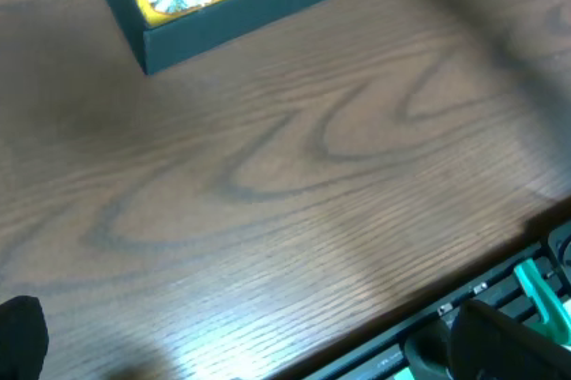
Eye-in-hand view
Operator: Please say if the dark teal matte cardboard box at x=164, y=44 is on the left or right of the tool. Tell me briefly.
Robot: Left!
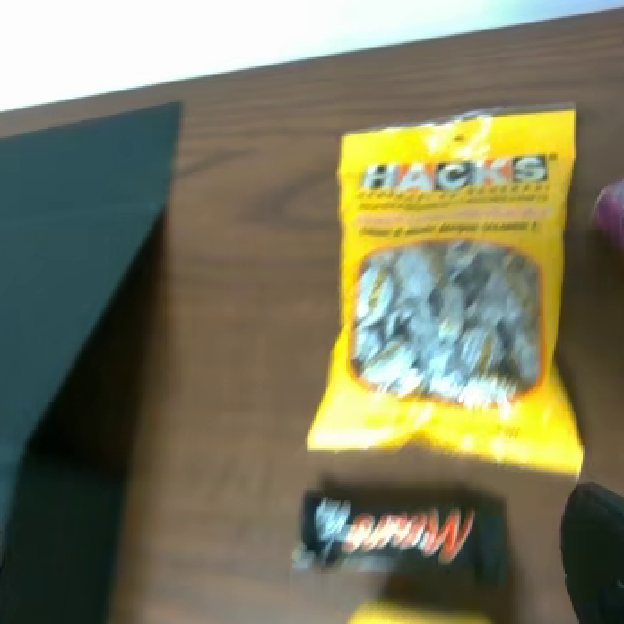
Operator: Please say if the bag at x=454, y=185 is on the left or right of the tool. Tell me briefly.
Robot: Right!
